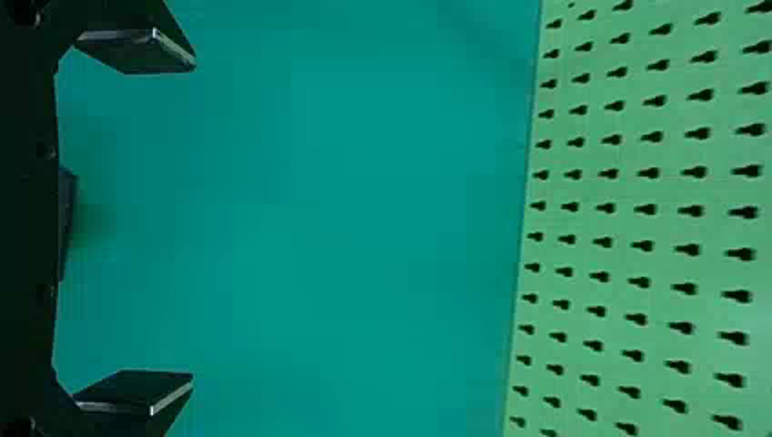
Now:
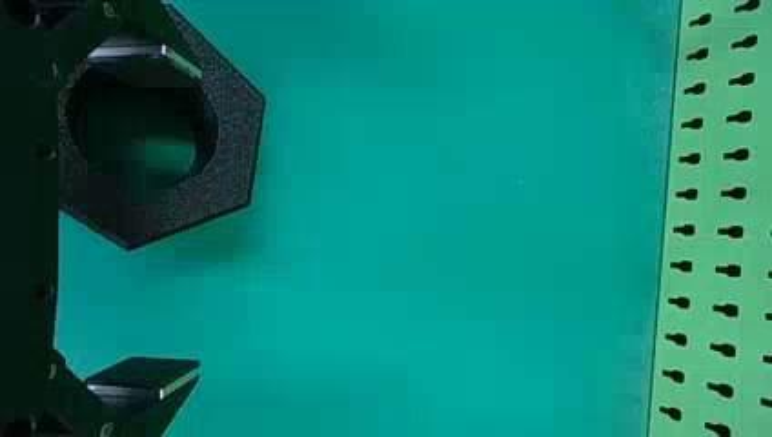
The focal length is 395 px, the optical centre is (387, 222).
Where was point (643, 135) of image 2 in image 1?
[504, 153]
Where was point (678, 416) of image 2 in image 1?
[526, 392]
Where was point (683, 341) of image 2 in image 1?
[531, 330]
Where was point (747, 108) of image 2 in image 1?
[581, 135]
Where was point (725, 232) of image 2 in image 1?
[563, 239]
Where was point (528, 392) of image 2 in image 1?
[400, 386]
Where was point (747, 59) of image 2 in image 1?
[583, 92]
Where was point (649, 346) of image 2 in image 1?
[507, 336]
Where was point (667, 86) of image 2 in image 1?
[526, 110]
